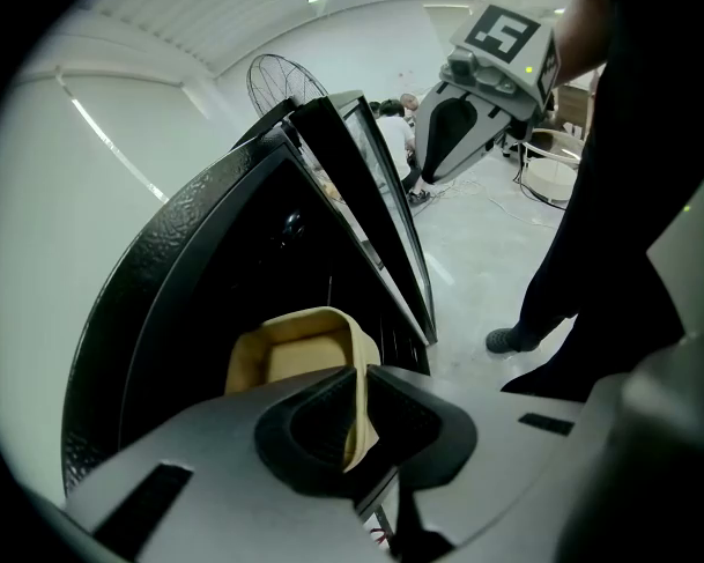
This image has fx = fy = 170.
| the surface at (390, 177) distance to camera | 506 millimeters. |
| distance from camera to the beige plastic container at (288, 353) | 164 millimeters. |
| camera range to the surface at (484, 226) | 1076 millimeters. |
| the surface at (231, 170) depth value | 93 millimeters. |
